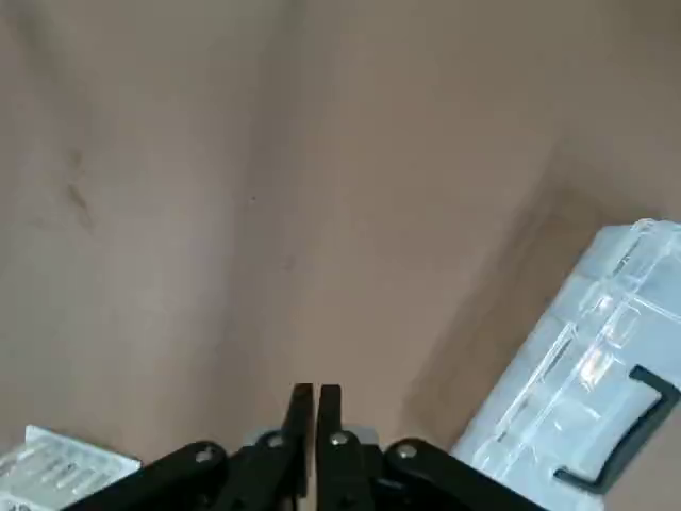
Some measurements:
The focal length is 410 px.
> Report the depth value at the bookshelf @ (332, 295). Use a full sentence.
I don't see a bookshelf.
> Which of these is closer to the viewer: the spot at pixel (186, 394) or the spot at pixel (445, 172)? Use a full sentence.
Comparing the spot at pixel (186, 394) with the spot at pixel (445, 172), the nearer to the camera is the spot at pixel (445, 172).
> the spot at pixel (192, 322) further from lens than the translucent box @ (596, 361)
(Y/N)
Y
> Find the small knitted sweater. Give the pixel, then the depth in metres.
This image doesn't seem to have a small knitted sweater in it.
